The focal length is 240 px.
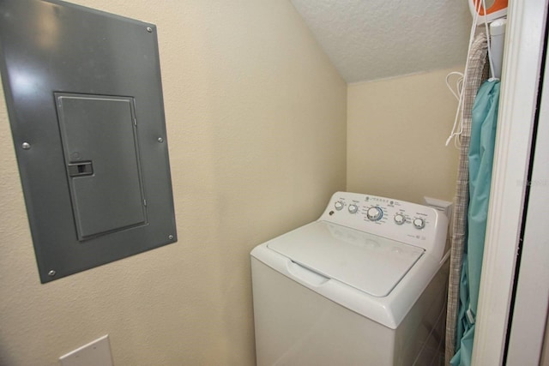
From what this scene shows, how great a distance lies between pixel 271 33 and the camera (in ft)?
3.33

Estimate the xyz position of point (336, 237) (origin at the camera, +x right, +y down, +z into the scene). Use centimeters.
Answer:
(27, 23, 102)

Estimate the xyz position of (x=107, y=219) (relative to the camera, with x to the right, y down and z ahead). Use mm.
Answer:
(-475, 103, 681)

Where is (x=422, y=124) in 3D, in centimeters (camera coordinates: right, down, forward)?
(74, -29, 120)

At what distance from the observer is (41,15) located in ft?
1.84

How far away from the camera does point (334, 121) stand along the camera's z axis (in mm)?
1389

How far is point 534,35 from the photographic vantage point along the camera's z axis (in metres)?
0.43

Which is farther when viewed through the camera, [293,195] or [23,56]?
[293,195]

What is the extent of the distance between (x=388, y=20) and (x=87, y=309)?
1.47 meters

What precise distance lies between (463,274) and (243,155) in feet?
2.83

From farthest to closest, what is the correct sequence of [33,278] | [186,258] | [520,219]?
1. [186,258]
2. [33,278]
3. [520,219]

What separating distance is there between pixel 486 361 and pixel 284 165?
881 millimetres

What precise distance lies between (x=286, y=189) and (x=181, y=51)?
695mm

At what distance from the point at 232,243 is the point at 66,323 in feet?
1.73

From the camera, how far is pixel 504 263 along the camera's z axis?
0.50 metres

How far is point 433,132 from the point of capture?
3.84 ft

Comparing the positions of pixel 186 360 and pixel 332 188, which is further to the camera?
pixel 332 188

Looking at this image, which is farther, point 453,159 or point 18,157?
point 453,159

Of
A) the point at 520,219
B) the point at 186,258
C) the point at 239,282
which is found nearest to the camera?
the point at 520,219

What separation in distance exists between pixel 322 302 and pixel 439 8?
1.14m

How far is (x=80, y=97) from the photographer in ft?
2.02

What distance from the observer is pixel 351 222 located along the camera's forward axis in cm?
115

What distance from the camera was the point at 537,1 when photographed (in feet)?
1.39
